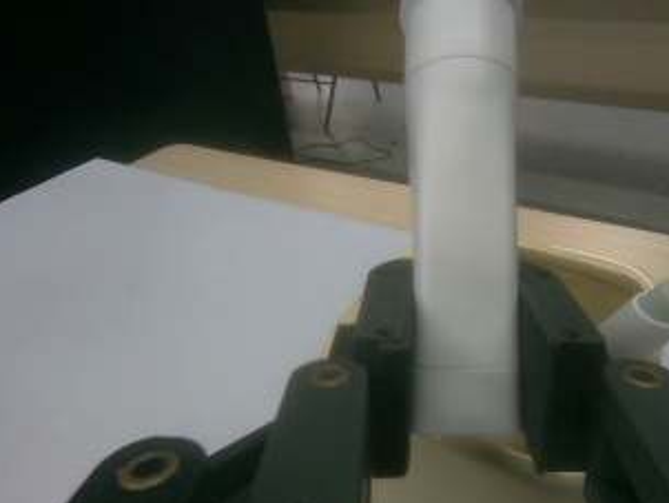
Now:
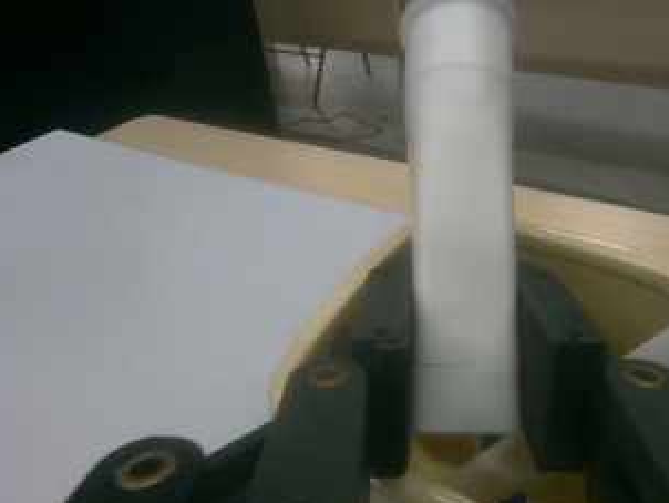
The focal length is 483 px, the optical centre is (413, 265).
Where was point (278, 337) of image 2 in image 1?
[299, 343]
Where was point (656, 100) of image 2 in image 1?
[660, 123]
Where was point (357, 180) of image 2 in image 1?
[369, 202]
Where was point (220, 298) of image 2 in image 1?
[246, 308]
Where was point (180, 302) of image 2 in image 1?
[210, 312]
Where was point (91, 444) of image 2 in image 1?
[136, 435]
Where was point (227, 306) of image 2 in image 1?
[252, 316]
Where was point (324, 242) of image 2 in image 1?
[340, 258]
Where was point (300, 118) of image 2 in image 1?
[312, 143]
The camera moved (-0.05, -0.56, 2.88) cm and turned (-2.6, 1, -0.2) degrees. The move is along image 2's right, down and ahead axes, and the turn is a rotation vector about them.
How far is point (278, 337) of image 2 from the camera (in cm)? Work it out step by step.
In image 1: (299, 343)
Lens distortion: small
Corrected for the turn = (299, 343) rotated by (2.6, -1, 0.2) degrees = (291, 321)
Disparity in y = 321 − 337 = -16 px
Pixels from centre = 321 − 265 = 56 px
Depth = (focal length × move down − pixels from centre × move ahead) ÷ disparity = (483 × (-0.56) − 56 × 2.88) ÷ (-16) = (-270.48 − 161.28) ÷ (-16) = -431.76 ÷ (-16) = 27.0 cm
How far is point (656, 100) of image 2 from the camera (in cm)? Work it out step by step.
In image 1: (660, 123)
Lens distortion: small
Corrected for the turn = (660, 123) rotated by (2.6, -1, 0.2) degrees = (653, 101)
Disparity in x = 653 − 656 = -3 px, too small to triangulate
Depth ≈ 203.7 cm
